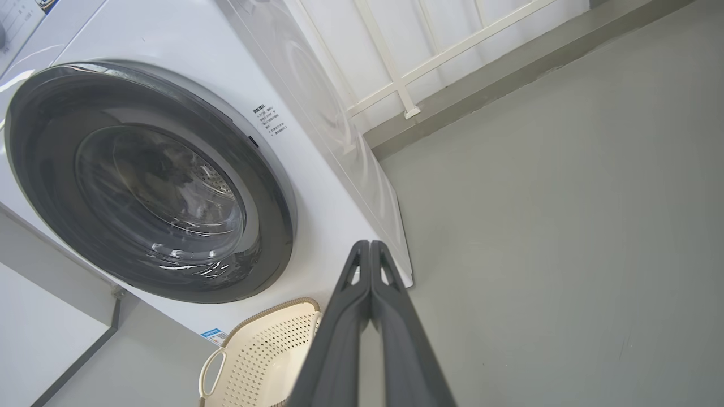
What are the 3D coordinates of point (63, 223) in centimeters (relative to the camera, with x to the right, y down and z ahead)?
(-52.4, 3.4, 46.3)

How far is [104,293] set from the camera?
1447mm

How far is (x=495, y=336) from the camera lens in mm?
438

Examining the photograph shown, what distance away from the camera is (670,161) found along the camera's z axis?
484 millimetres

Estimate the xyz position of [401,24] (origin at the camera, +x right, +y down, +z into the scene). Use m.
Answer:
(0.137, -0.627, 0.963)

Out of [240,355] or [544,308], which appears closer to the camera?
[544,308]

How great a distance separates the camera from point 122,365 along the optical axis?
104.7 centimetres

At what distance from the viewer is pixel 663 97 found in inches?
23.77

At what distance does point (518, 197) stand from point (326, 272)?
18.02 inches

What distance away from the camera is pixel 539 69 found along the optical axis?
1.016 metres

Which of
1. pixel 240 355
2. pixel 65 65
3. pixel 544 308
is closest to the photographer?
pixel 65 65

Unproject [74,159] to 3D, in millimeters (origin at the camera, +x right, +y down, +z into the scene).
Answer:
(-452, -70, 417)

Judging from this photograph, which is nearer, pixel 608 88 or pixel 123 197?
pixel 123 197

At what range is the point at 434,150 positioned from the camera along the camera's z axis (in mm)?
1030

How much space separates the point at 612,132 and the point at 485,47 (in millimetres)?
628

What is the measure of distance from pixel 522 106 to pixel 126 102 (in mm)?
1040

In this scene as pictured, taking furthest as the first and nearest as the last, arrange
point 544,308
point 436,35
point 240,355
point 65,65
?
point 436,35, point 240,355, point 544,308, point 65,65

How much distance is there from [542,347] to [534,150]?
514 mm

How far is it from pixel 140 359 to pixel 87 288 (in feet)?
2.333

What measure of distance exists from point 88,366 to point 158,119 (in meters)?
1.590

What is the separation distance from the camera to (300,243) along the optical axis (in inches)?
20.56

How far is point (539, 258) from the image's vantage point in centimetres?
49.3

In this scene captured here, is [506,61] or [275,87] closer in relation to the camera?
[275,87]
